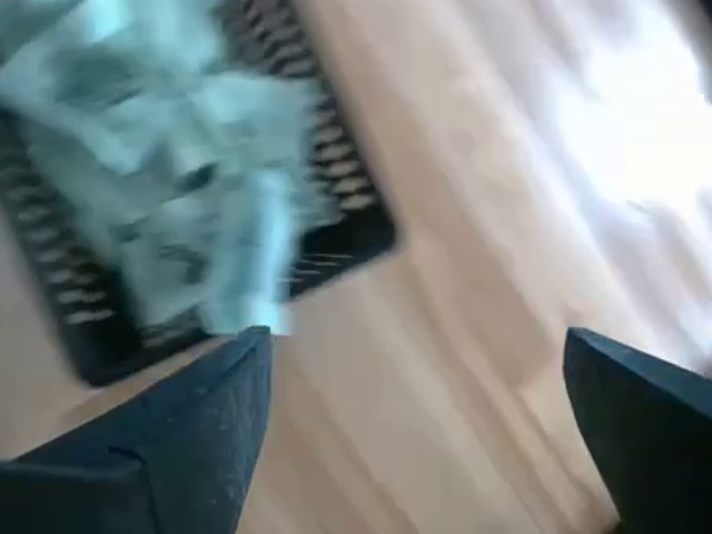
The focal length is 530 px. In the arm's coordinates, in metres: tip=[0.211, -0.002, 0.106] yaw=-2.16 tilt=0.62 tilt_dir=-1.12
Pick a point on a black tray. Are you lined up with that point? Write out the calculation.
Black tray: pixel (110, 350)
Where the gripper would land if lowered straight down: (303, 345)
Gap right in the image ≈ -0.070 m
Gap up in the image ≈ -0.002 m
Image right, in the arm's axes = (cos(yaw), sin(yaw)) = (cos(-2.16), sin(-2.16)) = (-0.556, -0.831)
Image up, in the arm's axes = (-sin(yaw), cos(yaw)) = (0.831, -0.556)
Move = gap right × image right + gap up × image up = -0.070 × (-0.556, -0.831) + (-0.002) × (0.831, -0.556) = (0.037, 0.059) m
New position = tip + move = (0.211, -0.002) + (0.037, 0.059) = (0.248, 0.057) m
Distance to move = √(0.037² + 0.059²) = 0.070 m
Lined up (within 0.02 m)? 0.070 ≥ 0.02, so no
